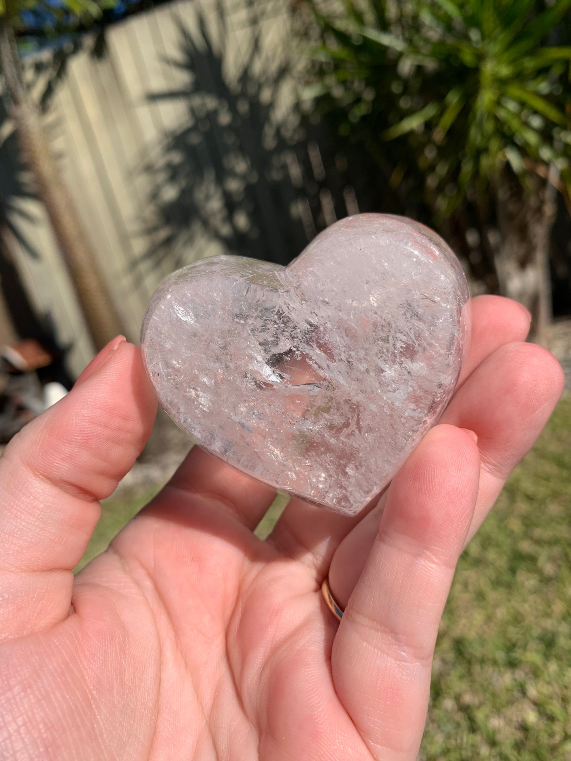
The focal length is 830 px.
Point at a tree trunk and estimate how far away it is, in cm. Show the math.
Position in the image: (527, 249)
Edge pixels: (518, 179), (534, 340)
Span in pixels = √((534 - 518)² + (340 - 179)²) = 162 px
Actual span ≈ 75.0 cm
Distance = focal length × actual span / span in pixels = 830 × 75.0 / 162 = 384.3 cm
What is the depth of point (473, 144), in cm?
330.0
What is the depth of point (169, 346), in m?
1.711
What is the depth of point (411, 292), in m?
1.674
